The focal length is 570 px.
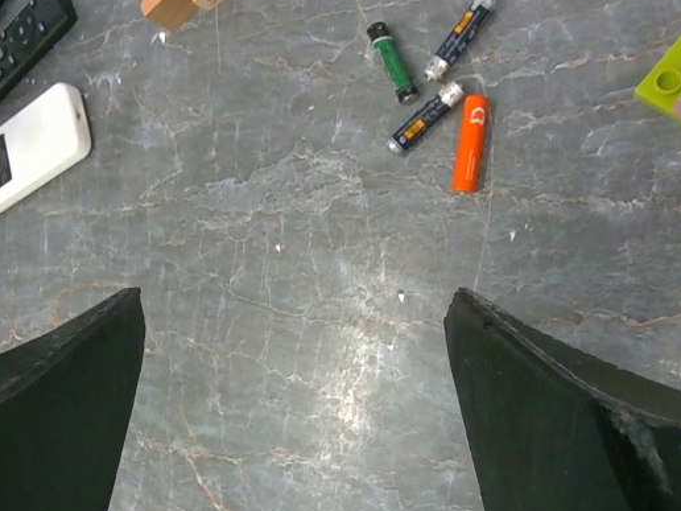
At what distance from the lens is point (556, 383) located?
89 millimetres

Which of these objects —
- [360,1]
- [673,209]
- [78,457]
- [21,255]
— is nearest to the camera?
[78,457]

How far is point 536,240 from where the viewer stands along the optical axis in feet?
0.82

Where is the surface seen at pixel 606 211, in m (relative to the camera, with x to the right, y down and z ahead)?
(0.107, -0.018, 0.238)

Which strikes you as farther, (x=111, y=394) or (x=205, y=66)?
(x=205, y=66)

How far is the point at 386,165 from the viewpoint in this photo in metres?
0.28

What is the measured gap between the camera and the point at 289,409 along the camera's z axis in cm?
29.5

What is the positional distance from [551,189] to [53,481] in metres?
0.22

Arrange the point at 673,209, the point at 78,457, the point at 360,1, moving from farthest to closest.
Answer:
the point at 360,1
the point at 673,209
the point at 78,457

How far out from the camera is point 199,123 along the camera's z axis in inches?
12.93

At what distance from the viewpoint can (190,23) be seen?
13.22 inches

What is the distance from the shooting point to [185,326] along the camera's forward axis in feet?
1.07

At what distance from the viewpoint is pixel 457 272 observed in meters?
0.26

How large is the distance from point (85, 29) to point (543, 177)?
1.038 feet

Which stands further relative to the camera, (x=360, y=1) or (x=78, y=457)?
(x=360, y=1)

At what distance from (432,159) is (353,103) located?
0.170 feet

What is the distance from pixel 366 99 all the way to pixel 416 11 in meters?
0.05

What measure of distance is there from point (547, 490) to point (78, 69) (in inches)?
15.40

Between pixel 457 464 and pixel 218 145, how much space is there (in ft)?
0.68

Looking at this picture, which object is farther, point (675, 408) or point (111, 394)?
point (111, 394)

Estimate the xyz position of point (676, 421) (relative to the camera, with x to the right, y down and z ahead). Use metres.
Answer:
(0.038, 0.019, 0.068)

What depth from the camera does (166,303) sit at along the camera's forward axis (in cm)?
33.3

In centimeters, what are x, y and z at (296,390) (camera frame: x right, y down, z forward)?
(-2.3, 6.9, 29.4)
